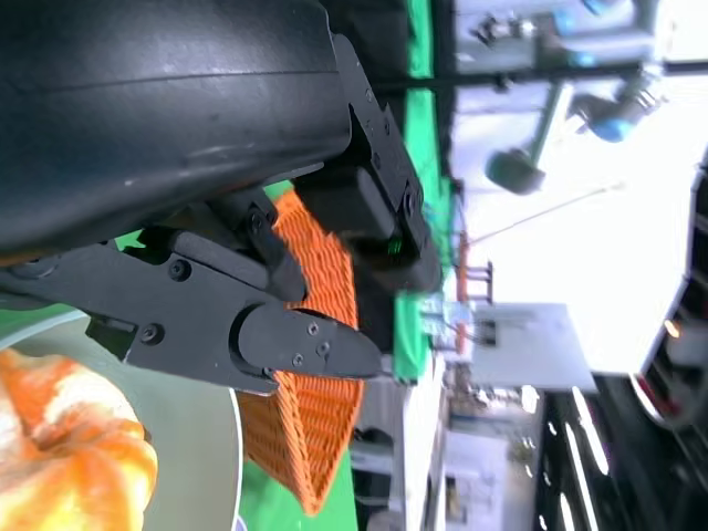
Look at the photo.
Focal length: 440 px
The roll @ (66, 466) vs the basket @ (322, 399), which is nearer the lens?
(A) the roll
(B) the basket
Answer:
A
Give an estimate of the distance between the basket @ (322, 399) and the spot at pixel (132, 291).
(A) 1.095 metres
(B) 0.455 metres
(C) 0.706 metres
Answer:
B
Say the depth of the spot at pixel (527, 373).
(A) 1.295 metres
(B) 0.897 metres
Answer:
A
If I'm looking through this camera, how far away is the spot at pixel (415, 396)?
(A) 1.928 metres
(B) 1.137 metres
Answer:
B
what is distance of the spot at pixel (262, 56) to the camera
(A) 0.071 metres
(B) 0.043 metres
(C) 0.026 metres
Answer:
A
